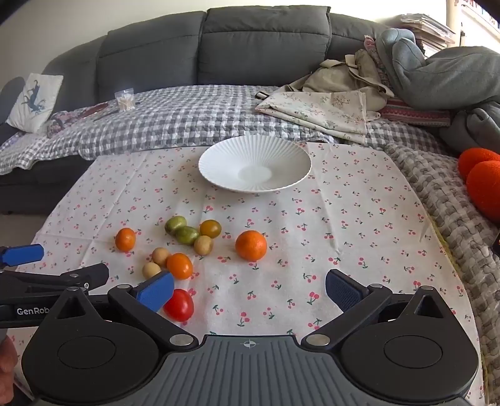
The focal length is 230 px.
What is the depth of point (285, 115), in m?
0.563
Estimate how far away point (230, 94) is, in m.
0.782
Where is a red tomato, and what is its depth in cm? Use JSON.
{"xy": [179, 308], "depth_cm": 24.0}
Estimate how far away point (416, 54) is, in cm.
45.9
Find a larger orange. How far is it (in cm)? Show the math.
Pixel: (250, 245)
Opposite edges: (240, 234), (262, 257)
Apparent span = sqrt((262 - 240)**2 + (257 - 234)**2) = 32 px
True span ~ 4.1 cm
Depth = focal length * true span / apparent span = 230 * 4.1 / 32 = 29.5 cm
